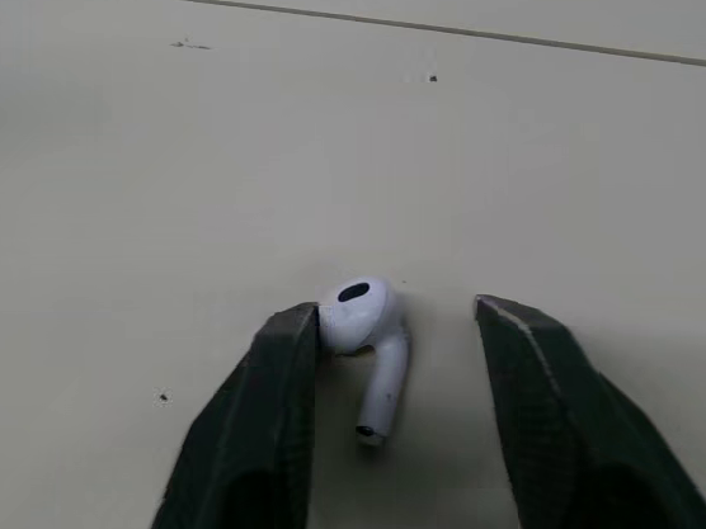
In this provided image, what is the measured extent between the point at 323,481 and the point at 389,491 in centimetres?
1.1

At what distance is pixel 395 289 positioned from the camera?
105 mm

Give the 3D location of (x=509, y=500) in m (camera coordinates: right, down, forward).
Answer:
(0.026, 0.039, 0.081)

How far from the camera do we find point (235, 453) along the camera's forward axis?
0.198 ft

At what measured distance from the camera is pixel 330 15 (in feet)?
0.545

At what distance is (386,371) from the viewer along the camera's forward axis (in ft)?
0.302

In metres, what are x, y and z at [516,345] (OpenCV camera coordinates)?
(0.025, 0.013, 0.076)

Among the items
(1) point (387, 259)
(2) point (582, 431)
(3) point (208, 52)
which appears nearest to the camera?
(2) point (582, 431)

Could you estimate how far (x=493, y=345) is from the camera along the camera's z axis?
0.088 meters

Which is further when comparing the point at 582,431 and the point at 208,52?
the point at 208,52

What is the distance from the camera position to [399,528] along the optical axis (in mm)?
79

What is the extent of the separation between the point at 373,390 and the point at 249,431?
0.033 metres

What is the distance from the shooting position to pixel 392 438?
8.9cm

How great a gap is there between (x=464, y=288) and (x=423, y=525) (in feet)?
0.151

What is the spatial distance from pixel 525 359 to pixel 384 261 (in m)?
0.042

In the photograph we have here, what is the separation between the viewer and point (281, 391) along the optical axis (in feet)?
0.220

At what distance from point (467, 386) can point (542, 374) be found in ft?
0.088

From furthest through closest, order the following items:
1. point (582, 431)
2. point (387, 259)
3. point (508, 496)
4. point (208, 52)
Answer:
point (208, 52), point (387, 259), point (508, 496), point (582, 431)

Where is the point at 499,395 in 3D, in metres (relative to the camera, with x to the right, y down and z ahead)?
(0.025, 0.023, 0.086)

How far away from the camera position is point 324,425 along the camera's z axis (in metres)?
0.090

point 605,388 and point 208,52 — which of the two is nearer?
point 605,388
